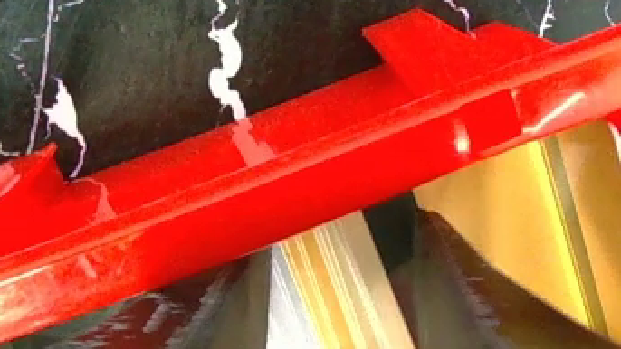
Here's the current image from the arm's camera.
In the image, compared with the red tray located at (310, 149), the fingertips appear lower.
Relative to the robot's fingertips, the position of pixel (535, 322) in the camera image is lower.
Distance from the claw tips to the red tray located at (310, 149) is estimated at 0.059 meters.
